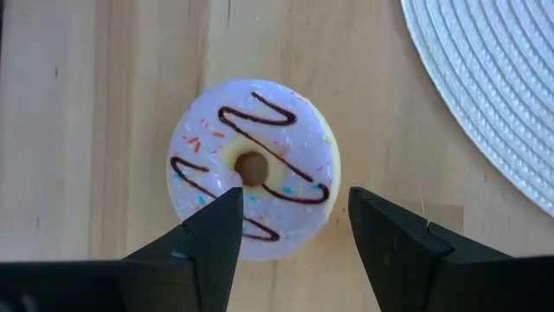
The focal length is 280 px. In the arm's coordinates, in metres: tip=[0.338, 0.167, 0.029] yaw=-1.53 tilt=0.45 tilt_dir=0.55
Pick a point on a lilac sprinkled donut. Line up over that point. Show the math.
Lilac sprinkled donut: at (250, 169)
Spot straight below the gripper: (305, 201)
Offset right in the picture ~ -0.025 m
Offset up in the picture ~ 0.014 m
Picture right, in the arm's axes = (cos(yaw), sin(yaw)) = (cos(-1.53), sin(-1.53)) = (0.041, -0.999)
Picture up, in the arm's axes = (-sin(yaw), cos(yaw)) = (0.999, 0.041)
Move = offset right * picture right + offset up * picture up = -0.025 * (0.041, -0.999) + 0.014 * (0.999, 0.041) = (0.013, 0.026) m
Target = tip + move = (0.338, 0.167) + (0.013, 0.026) = (0.351, 0.193) m
Length of the move = sqrt(0.013**2 + 0.026**2) = 0.029 m
Lined up already (within 0.02 m)? 0.029 >= 0.02, so no
